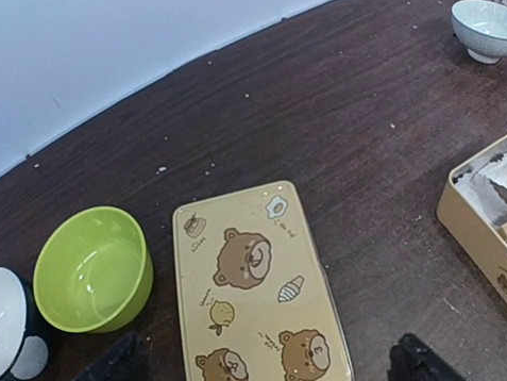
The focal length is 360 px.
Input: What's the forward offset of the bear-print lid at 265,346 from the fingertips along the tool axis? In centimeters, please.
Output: Approximately 10.0 cm.
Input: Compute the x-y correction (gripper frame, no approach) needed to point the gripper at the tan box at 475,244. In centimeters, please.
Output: You'd move 15.9 cm right and 6.4 cm down.
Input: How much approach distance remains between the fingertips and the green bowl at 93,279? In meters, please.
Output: Approx. 0.163 m.
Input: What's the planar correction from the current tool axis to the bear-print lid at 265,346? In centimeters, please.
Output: It's 0.3 cm left and 12.4 cm down.
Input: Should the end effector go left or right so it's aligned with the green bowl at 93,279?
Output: Left, I think.
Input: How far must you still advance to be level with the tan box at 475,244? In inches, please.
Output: About 5.3 in.
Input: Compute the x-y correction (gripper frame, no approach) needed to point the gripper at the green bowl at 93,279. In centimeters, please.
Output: Move 16.3 cm left and 12.6 cm down.
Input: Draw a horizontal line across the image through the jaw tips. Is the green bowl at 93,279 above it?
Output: Yes.
